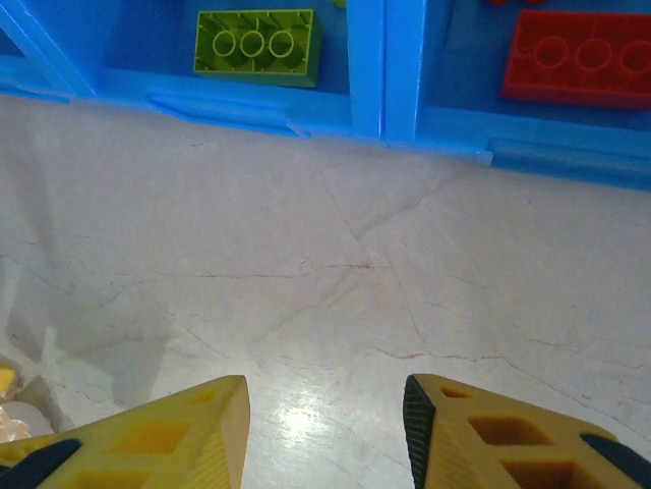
Is the fingertip distance to the red brick located at x=581, y=60 shorter than 430 mm?
Yes.
